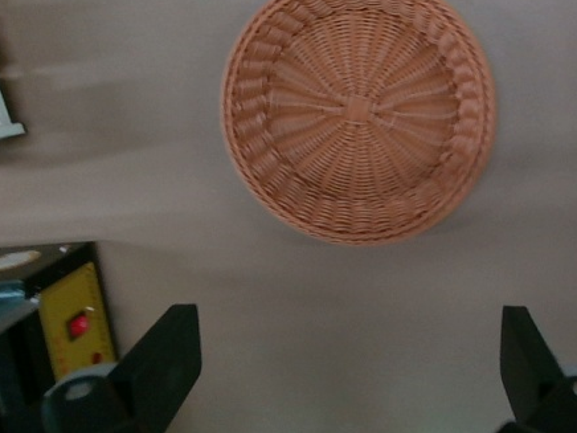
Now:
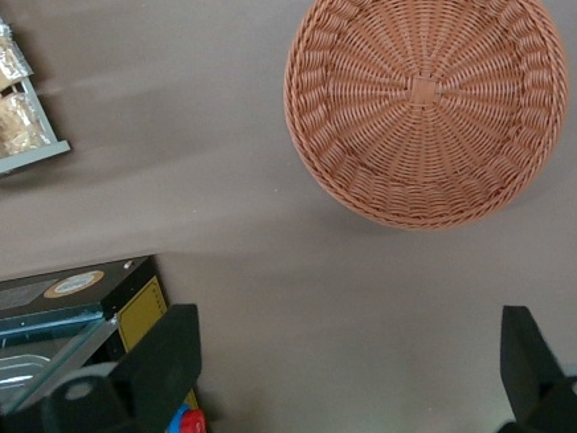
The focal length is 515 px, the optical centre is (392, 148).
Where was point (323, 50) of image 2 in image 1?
[265, 61]
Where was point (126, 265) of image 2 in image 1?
[63, 248]
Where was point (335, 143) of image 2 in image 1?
[271, 152]
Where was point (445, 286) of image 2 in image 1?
[371, 303]
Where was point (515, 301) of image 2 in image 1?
[439, 326]
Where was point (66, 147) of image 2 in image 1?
[21, 130]
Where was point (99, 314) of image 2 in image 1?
[20, 292]
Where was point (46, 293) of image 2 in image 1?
out of view
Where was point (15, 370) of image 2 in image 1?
out of view
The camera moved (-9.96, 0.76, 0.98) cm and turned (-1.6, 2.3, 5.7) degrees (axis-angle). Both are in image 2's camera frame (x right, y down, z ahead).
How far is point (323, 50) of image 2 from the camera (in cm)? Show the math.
In image 1: (265, 61)
Lens distortion: small
Corrected for the turn = (265, 61) rotated by (1.6, -2.3, -5.7) degrees = (233, 59)
Parallax in x = 233 - 323 = -90 px
Pixels from centre = 233 - 392 = -159 px
Depth = (focal length * move right - pixels from centre * move ahead) / parallax = (515 * (-9.96) - (-159) * 0.98) / (-90) = (-5129.4 - (-155.82)) / (-90) = -4973.58 / (-90) = 55.3 cm
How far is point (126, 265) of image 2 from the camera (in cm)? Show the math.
In image 1: (63, 248)
Lens distortion: small
Corrected for the turn = (63, 248) rotated by (1.6, -2.3, -5.7) degrees = (46, 269)
Parallax in x = 46 - 126 = -80 px
Pixels from centre = 46 - 392 = -346 px
Depth = (focal length * move right - pixels from centre * move ahead) / parallax = (515 * (-9.96) - (-346) * 0.98) / (-80) = (-5129.4 - (-339.08)) / (-80) = -4790.32 / (-80) = 59.9 cm
